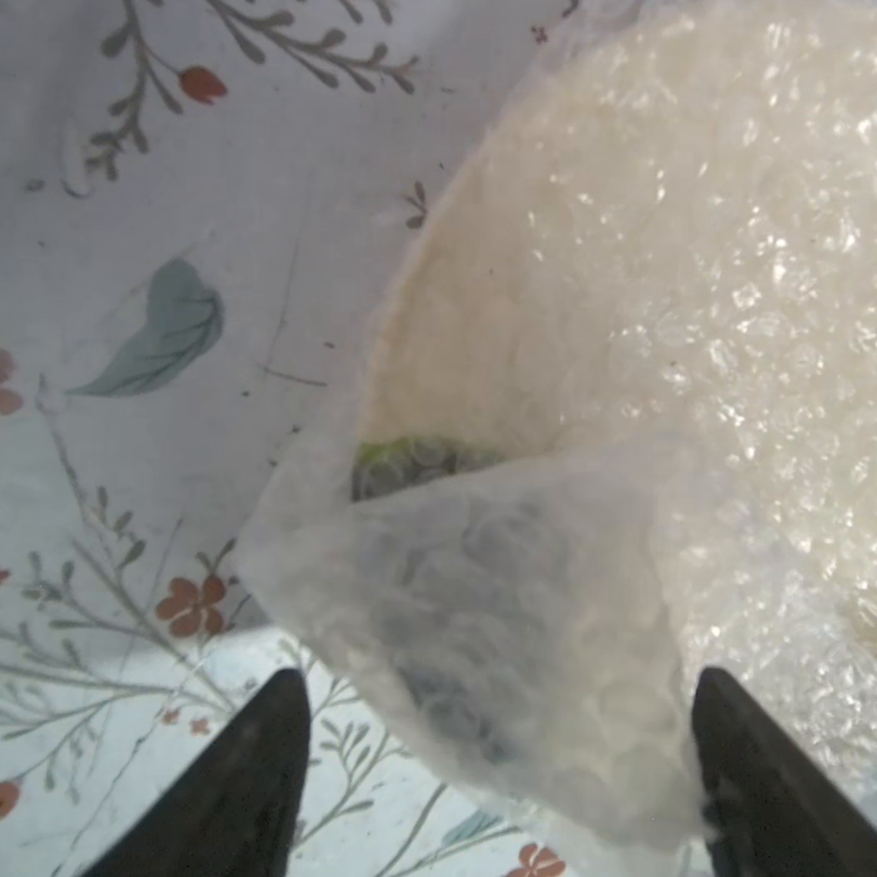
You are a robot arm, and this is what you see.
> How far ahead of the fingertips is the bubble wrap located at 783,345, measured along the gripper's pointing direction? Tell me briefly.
4.2 centimetres.
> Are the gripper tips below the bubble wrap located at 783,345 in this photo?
Yes.
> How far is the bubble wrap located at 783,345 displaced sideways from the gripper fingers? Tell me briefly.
About 5.6 centimetres right.
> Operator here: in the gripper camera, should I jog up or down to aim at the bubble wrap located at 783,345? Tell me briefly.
In the picture, up.
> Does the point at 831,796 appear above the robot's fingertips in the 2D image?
No.
